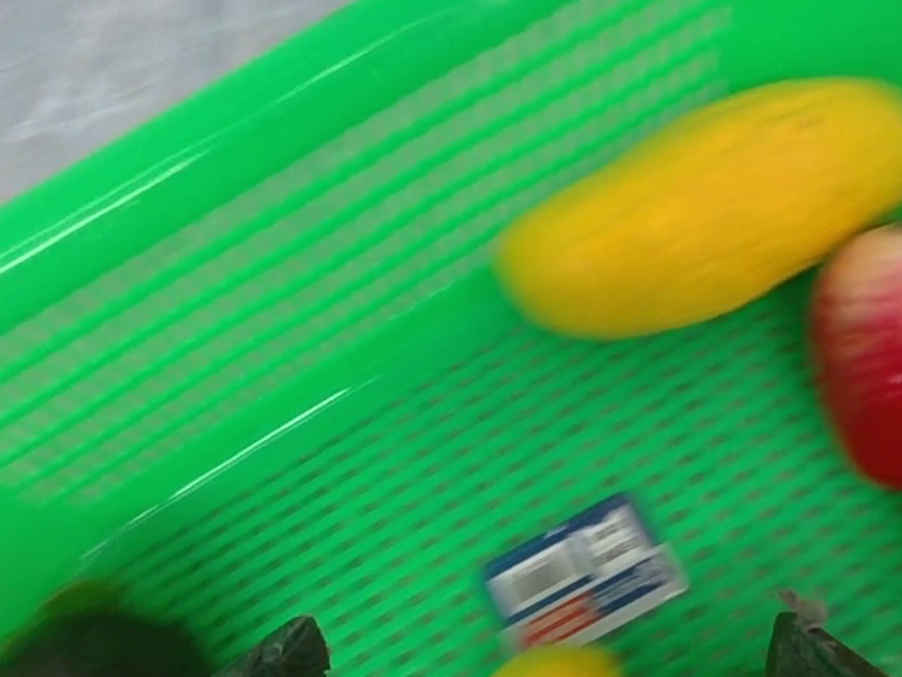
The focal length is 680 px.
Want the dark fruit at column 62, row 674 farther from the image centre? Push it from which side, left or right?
Right.
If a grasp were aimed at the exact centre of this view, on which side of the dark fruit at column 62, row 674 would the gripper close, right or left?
Right.
